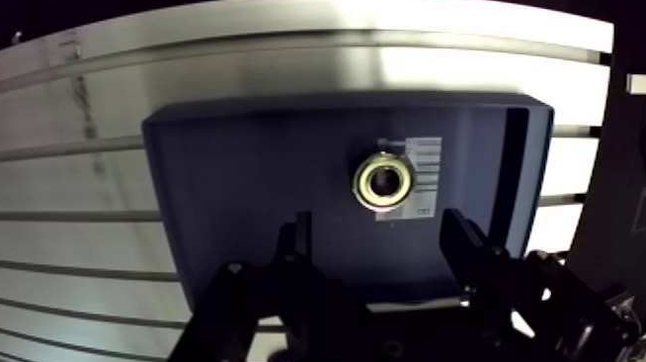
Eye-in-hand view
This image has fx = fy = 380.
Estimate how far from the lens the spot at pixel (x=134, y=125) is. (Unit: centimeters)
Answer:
19.7 cm
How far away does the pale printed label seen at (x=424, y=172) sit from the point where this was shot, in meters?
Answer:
0.208 m
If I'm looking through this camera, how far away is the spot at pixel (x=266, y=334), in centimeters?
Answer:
27.0 cm
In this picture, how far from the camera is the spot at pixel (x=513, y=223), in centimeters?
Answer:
19.9 cm
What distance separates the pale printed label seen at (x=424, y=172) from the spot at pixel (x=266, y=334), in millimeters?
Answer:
169 mm
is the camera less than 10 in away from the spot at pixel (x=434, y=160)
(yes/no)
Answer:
Yes
